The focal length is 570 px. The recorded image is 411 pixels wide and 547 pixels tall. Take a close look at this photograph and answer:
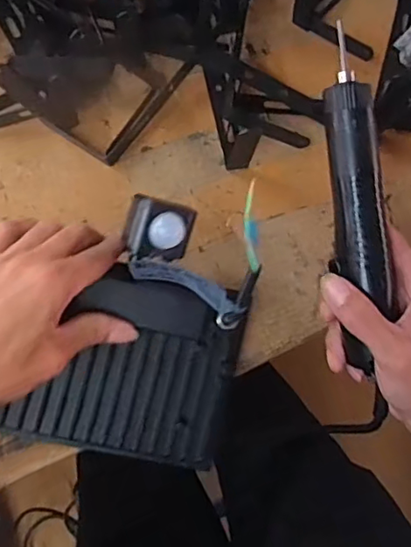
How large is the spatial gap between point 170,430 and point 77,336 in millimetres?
99

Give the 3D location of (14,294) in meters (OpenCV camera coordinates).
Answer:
(-0.106, 0.011, 0.325)

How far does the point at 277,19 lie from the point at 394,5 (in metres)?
0.127

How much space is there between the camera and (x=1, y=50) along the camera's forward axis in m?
0.534

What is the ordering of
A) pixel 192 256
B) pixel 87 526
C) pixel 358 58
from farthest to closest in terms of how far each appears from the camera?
1. pixel 87 526
2. pixel 358 58
3. pixel 192 256

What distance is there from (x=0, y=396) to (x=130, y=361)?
0.107m

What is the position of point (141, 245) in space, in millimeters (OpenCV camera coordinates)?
(-42, -19, 376)

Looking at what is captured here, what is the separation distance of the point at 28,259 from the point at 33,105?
20.0 centimetres

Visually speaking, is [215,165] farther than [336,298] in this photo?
Yes

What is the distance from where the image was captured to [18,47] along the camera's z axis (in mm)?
535

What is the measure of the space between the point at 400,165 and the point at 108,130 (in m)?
0.264

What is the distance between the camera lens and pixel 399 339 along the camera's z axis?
363mm

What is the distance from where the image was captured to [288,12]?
549 millimetres

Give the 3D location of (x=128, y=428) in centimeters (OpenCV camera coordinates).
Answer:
(-5.3, 10.4, 41.1)

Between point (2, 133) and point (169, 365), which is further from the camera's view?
point (2, 133)

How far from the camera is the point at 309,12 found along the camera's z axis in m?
0.530

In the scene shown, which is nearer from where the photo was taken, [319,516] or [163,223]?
[163,223]

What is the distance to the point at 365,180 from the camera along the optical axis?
379 mm

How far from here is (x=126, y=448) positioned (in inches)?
16.22

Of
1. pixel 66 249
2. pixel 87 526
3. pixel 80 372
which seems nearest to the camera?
pixel 66 249

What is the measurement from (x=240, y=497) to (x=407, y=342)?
13.29 inches

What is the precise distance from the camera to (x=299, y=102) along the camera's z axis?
493mm

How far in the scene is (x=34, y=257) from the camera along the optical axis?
13.90 inches
